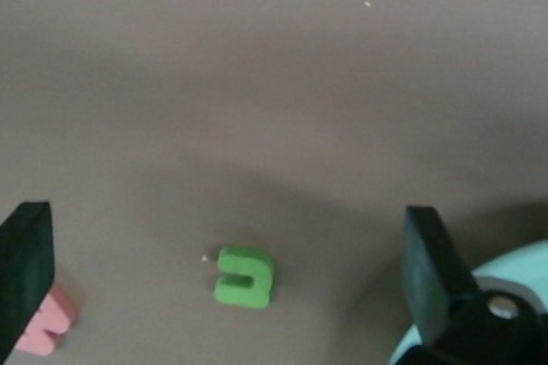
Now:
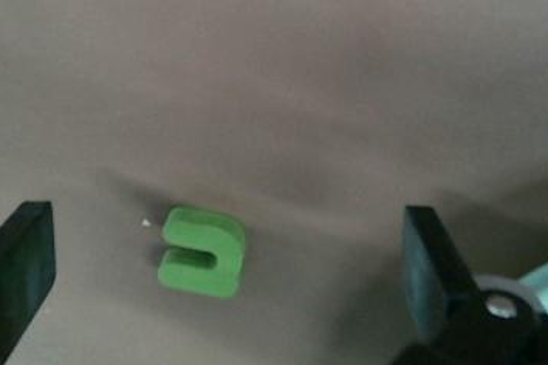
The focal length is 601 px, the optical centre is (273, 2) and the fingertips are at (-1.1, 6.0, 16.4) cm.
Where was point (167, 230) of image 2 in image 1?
[220, 263]
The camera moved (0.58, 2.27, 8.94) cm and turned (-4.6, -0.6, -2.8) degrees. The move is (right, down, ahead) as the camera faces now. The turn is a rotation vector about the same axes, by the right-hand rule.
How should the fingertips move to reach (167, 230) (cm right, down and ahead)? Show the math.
Match in image 1: (220, 263)
Lens distortion: small
With the camera's turn undone = (220, 263) rotated by (4.6, 0.6, 2.8) degrees = (217, 205)
Shift in x = 217 - 167 = 50 px
Pixels from centre = 217 - 273 = -56 px
Depth = (focal length * move right - pixels from centre * move ahead) / shift = (601 * 0.58 - (-56) * 8.94) / 50 = (348.58 - (-500.64)) / 50 = 849.22 / 50 = 17.0 cm
Right of the camera = (x - centre x) * depth / focal length = (167 - 273) * 17.0 / 601 = -3.0 cm
Down from the camera = (y - centre y) * depth / focal length = (230 - 2) * 17.0 / 601 = 6.4 cm
From the fingertips = (right, down, depth) - fingertips = (-3.0, 6.4, 17.0) - (-1.1, 6.0, 16.4) = (-1.9, 0.4, 0.6) cm
Between the fingers? maybe
